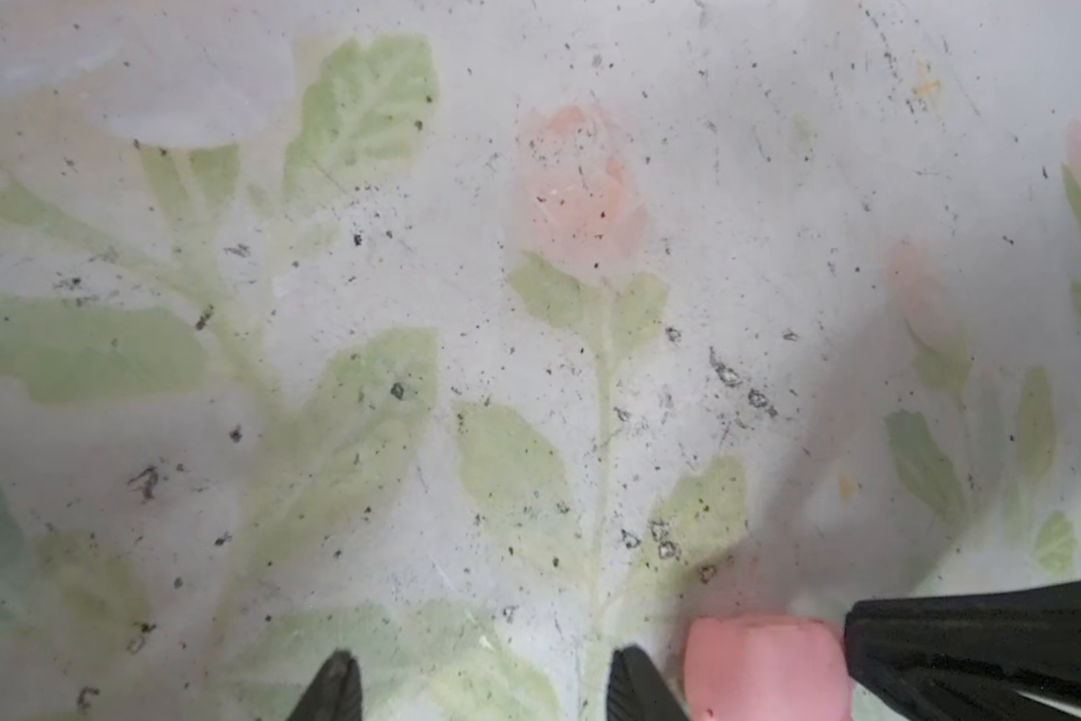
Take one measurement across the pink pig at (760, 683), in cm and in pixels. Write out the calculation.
Real span ≈ 4.2 cm
Edge pixels: (684, 671), (849, 699)
Span in the image = √((849 − 684)² + (699 − 671)²) = 167 px
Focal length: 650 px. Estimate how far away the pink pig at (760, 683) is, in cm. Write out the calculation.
Distance = focal length × real span ÷ span in the image = 650 × 4.2 ÷ 167 = 16.3 cm
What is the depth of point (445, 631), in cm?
14.6
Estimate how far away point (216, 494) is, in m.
0.129
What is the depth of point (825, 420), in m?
0.216
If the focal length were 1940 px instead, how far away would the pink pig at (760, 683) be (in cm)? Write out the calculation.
Distance = focal length × real span ÷ span in the image = 1940 × 4.2 ÷ 167 = 48.8 cm
